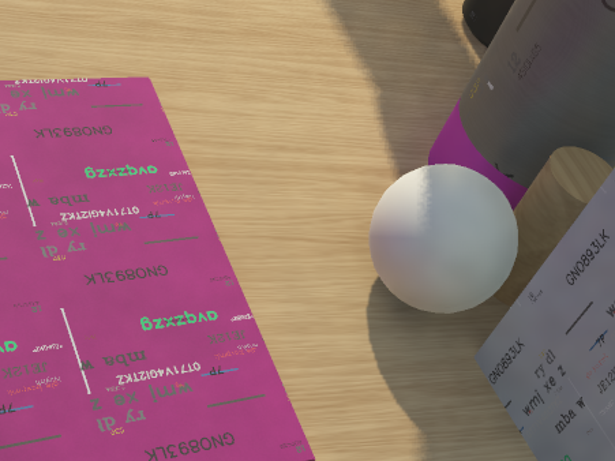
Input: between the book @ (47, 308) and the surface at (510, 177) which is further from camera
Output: the surface at (510, 177)
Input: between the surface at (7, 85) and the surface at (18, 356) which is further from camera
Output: the surface at (7, 85)
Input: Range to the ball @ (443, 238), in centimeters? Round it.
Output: approximately 46 cm
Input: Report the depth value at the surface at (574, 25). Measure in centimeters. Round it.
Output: approximately 47 cm
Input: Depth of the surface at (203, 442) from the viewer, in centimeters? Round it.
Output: approximately 41 cm
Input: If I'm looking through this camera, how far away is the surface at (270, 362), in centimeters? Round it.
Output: approximately 44 cm
